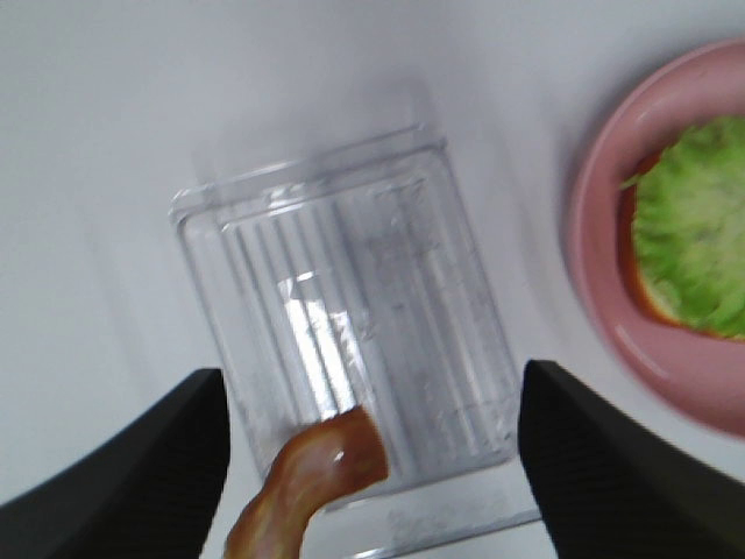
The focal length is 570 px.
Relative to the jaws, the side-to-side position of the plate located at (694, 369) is 6.9 in right.
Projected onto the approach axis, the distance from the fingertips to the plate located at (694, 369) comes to 6.5 in.
